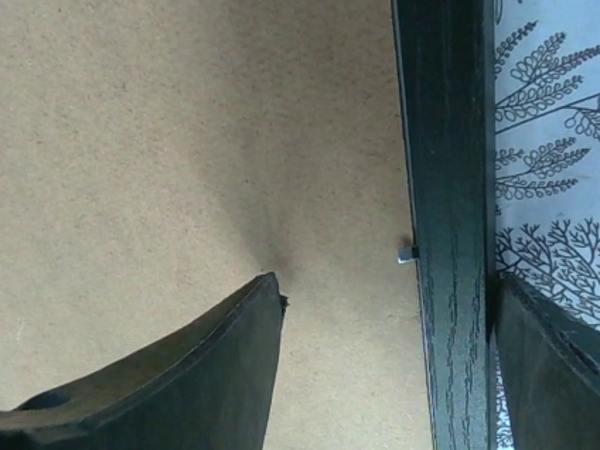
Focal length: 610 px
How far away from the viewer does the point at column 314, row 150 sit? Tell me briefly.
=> Along the camera's viewing axis, the point at column 314, row 150 is 13.7 centimeters out.
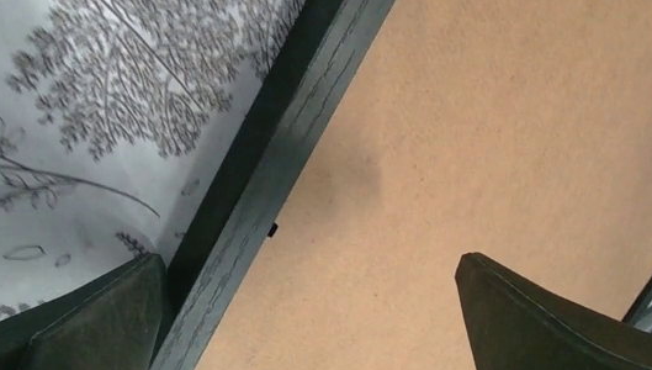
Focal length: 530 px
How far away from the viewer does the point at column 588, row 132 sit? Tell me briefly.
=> Along the camera's viewing axis, the point at column 588, row 132 is 23.4 centimeters out.
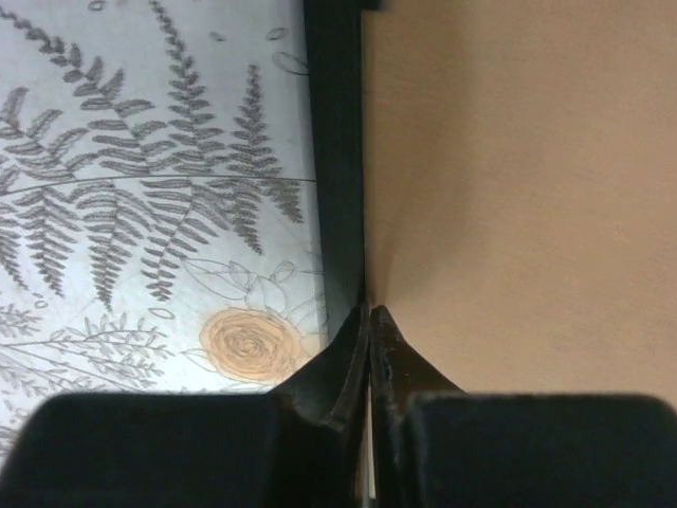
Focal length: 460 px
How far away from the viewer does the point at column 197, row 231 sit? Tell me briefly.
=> Along the camera's viewing axis, the point at column 197, row 231 is 15.7 centimeters out.
